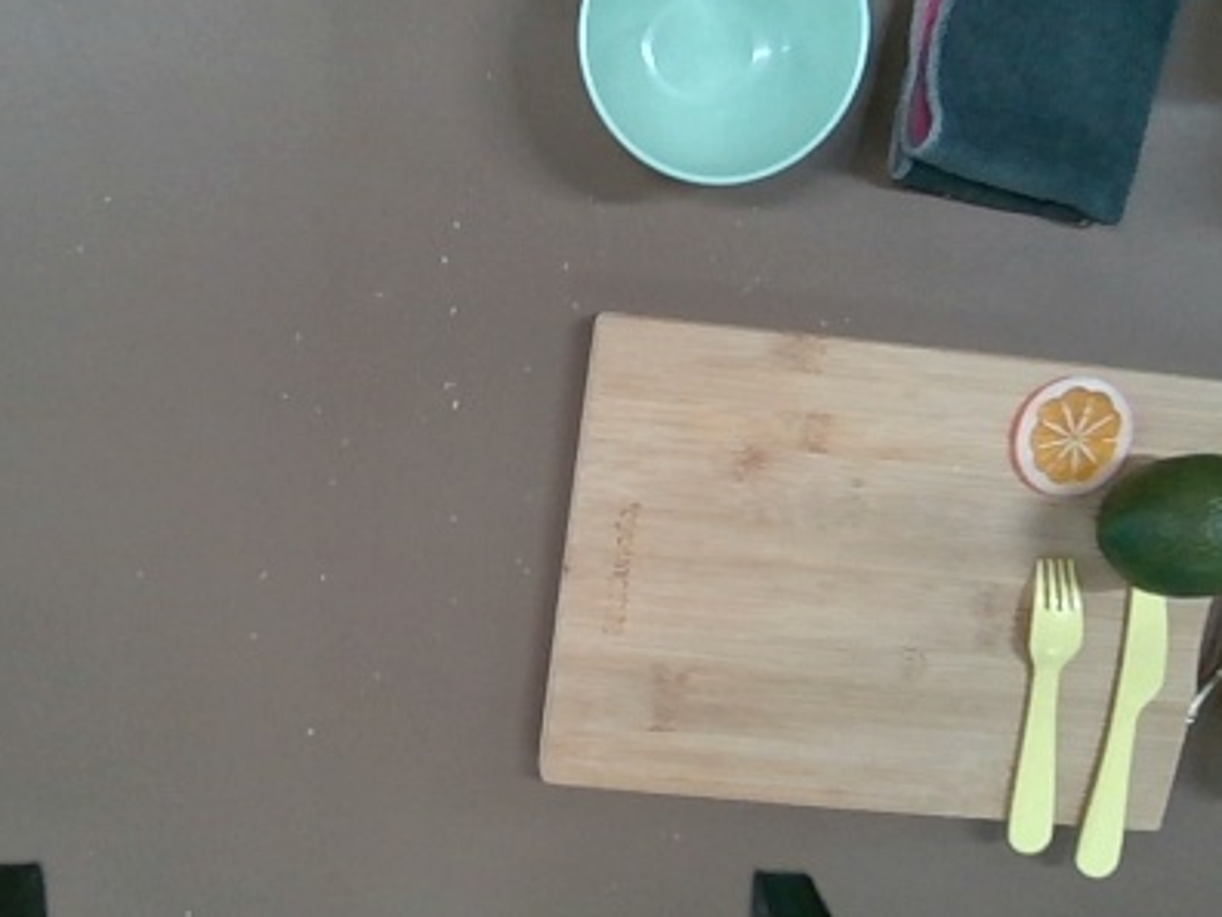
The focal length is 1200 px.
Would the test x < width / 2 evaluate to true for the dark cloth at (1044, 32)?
No
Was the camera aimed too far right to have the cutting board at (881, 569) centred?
No
